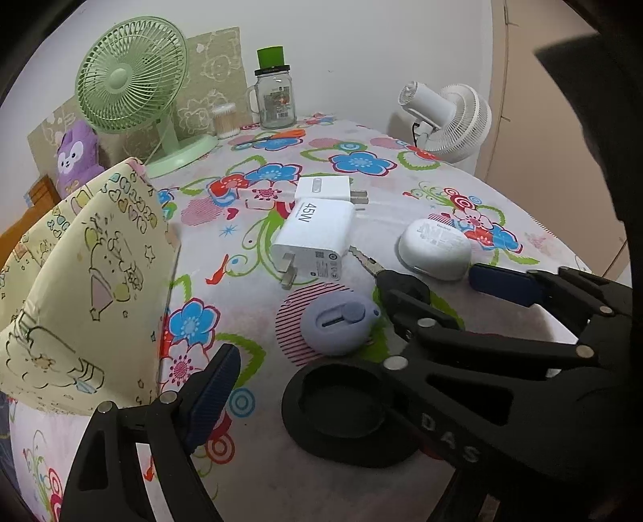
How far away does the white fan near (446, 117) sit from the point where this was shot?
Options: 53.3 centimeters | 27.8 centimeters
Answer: 53.3 centimeters
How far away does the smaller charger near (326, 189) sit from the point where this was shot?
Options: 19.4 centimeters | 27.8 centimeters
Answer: 19.4 centimeters
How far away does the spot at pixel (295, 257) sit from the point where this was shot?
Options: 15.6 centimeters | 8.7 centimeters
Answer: 15.6 centimeters
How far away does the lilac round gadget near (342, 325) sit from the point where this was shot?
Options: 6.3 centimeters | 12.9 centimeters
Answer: 12.9 centimeters
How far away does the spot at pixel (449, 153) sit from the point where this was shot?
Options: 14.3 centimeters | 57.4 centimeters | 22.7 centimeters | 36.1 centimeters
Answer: 57.4 centimeters
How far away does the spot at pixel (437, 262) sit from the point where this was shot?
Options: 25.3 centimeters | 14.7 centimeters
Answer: 14.7 centimeters
